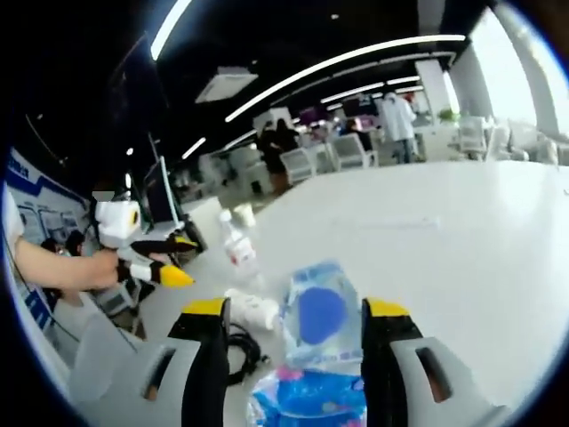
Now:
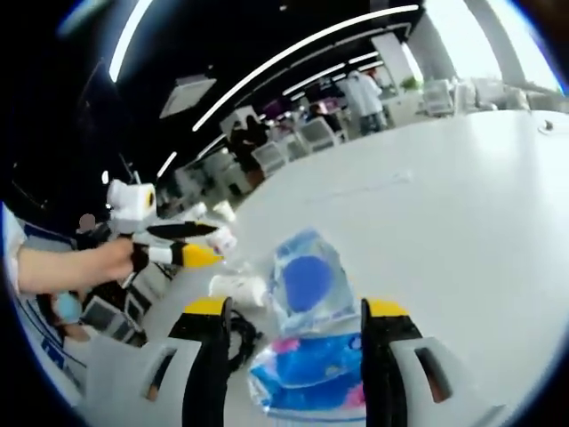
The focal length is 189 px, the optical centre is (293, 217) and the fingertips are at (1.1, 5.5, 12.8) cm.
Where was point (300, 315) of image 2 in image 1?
[309, 347]
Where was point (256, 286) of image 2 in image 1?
[269, 309]
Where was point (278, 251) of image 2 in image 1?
[296, 275]
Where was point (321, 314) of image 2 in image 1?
[329, 351]
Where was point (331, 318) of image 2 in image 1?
[339, 358]
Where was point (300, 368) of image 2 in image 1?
[299, 398]
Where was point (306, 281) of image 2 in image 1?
[320, 313]
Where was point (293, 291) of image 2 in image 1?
[306, 321]
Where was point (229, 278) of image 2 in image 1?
[244, 296]
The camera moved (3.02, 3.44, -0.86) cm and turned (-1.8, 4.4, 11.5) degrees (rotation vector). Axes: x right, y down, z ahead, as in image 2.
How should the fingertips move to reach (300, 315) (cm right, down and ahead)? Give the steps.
Same point in image 1: (309, 347)
Lens distortion: too large to triangulate
Depth ≈ 23.7 cm
Right of the camera ≈ 1.0 cm
Down from the camera ≈ 13.7 cm
Offset = (right, down, depth) − fingertips = (1.0, 13.7, 23.7) − (1.1, 5.5, 12.8) = (-0.1, 8.2, 10.9) cm
Between the fingers? no
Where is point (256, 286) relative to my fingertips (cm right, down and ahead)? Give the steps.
Same point in image 1: (269, 309)
Lens distortion: too large to triangulate
Depth ≈ 27.7 cm
Right of the camera ≈ -5.8 cm
Down from the camera ≈ 10.9 cm
Offset = (right, down, depth) − fingertips = (-5.8, 10.9, 27.7) − (1.1, 5.5, 12.8) = (-6.9, 5.4, 14.9) cm
Between the fingers? no
